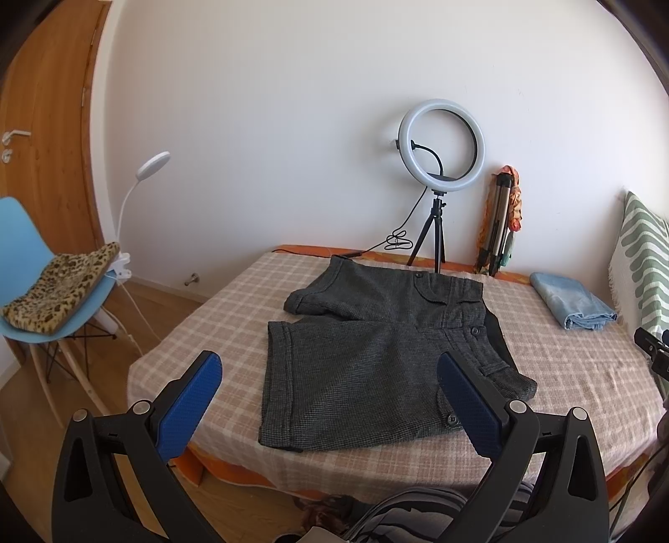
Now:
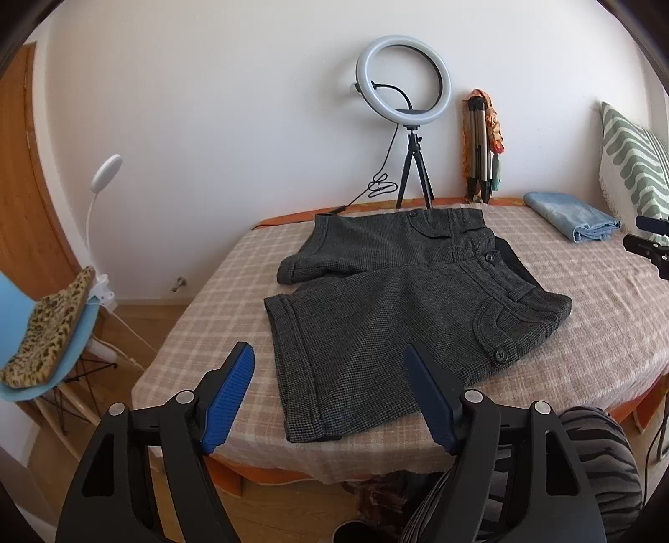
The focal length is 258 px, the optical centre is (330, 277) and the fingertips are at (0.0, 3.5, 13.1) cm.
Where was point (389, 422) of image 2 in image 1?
[344, 449]
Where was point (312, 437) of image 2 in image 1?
[279, 444]
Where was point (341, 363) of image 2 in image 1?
[318, 392]
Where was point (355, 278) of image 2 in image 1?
[350, 324]
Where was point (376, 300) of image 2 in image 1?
[361, 348]
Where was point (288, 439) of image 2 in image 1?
[259, 441]
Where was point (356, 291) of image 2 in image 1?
[347, 335]
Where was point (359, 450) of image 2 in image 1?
[313, 465]
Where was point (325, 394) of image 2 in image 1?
[298, 414]
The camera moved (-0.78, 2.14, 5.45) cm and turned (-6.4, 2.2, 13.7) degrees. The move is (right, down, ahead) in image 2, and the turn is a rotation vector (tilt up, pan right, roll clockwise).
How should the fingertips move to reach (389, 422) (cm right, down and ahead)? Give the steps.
Same point in image 1: (344, 449)
Lens distortion: too large to triangulate
Depth by eye ~ 22.2 cm
Right of the camera ~ 5.9 cm
Down from the camera ~ 14.5 cm
Offset = (right, down, depth) - fingertips = (5.9, 14.5, 22.2) - (0.0, 3.5, 13.1) = (5.9, 11.0, 9.1) cm
If I closed now, would that point be between the fingertips? no
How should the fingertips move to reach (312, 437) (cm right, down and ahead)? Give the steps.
Same point in image 1: (279, 444)
Lens distortion: too large to triangulate
Depth by eye ~ 20.3 cm
Right of the camera ~ -1.6 cm
Down from the camera ~ 14.7 cm
Offset = (right, down, depth) - fingertips = (-1.6, 14.7, 20.3) - (0.0, 3.5, 13.1) = (-1.6, 11.2, 7.2) cm
If I closed now, would that point be between the fingertips? no
